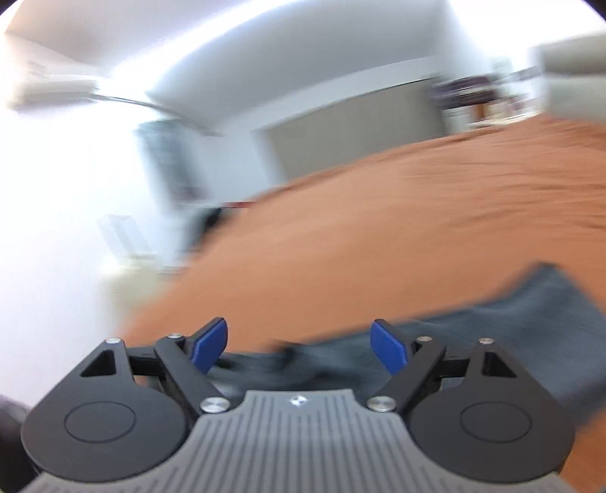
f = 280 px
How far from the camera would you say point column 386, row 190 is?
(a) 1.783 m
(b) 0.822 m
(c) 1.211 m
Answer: (b)
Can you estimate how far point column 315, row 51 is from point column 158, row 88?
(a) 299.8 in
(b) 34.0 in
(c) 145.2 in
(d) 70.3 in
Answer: (d)
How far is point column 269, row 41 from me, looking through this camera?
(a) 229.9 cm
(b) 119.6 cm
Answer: (a)
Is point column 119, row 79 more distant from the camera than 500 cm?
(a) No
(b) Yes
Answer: (a)
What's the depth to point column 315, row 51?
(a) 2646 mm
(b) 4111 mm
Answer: (a)
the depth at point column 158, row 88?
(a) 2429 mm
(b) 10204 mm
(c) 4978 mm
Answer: (a)
